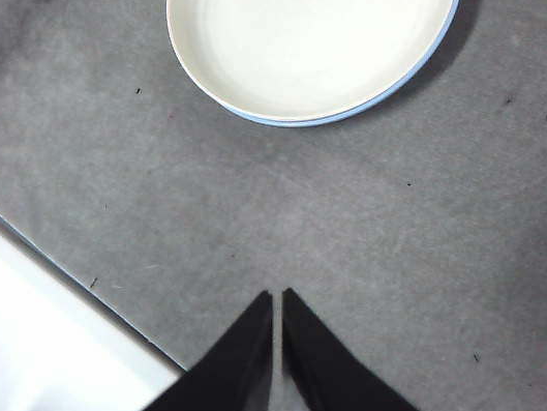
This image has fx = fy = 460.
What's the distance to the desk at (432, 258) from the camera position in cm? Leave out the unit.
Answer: 28.1
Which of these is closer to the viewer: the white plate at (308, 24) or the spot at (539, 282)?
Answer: spot at (539, 282)
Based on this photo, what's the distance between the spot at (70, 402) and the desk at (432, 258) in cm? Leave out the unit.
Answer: 26.9
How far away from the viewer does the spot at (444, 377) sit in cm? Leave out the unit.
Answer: 26.5
